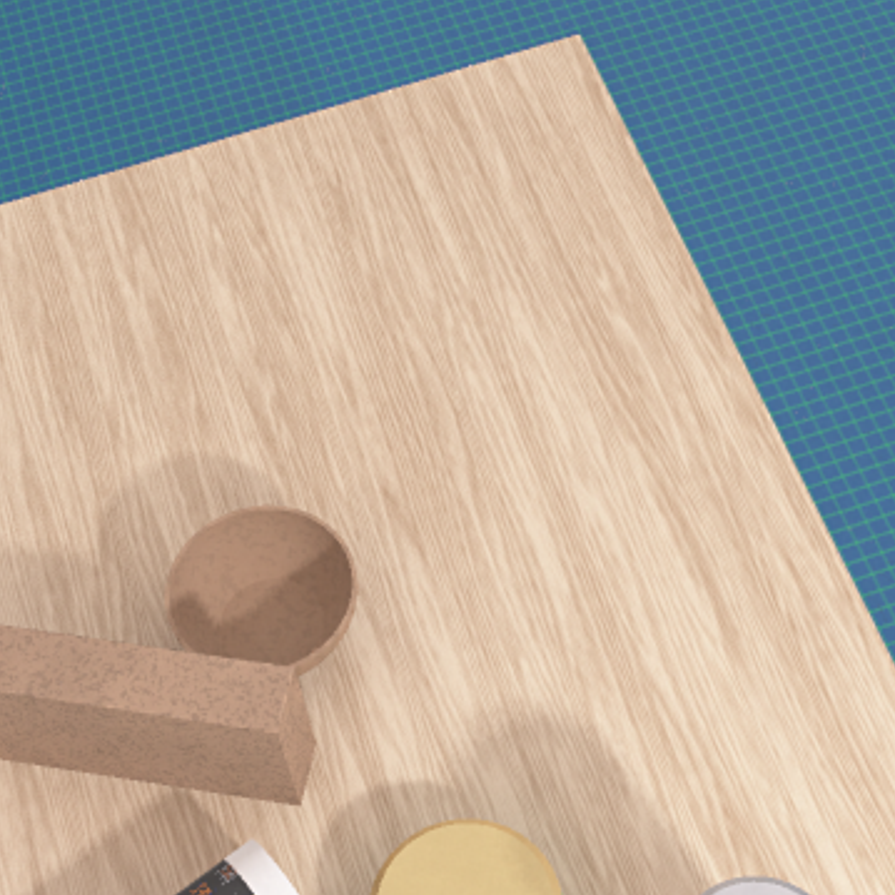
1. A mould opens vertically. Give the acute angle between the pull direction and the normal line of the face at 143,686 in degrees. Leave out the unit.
0
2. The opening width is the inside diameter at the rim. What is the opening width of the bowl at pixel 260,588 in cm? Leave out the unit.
8.7
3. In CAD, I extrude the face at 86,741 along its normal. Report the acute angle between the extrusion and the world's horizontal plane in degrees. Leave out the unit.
0
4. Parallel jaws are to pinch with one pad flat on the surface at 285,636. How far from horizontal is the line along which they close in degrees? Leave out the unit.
90
